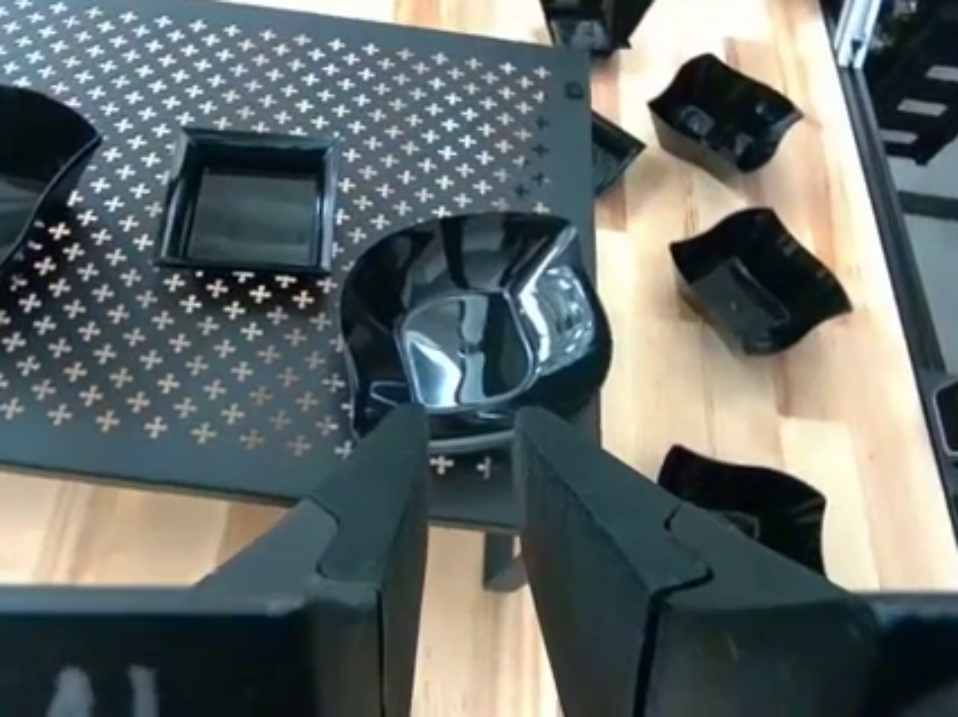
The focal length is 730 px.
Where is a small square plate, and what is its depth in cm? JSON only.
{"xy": [255, 178], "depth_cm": 28.5}
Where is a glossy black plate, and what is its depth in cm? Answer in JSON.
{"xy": [473, 320], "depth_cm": 25.4}
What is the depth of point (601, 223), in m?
0.494
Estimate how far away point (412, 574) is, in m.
0.075
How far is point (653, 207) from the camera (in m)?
0.505
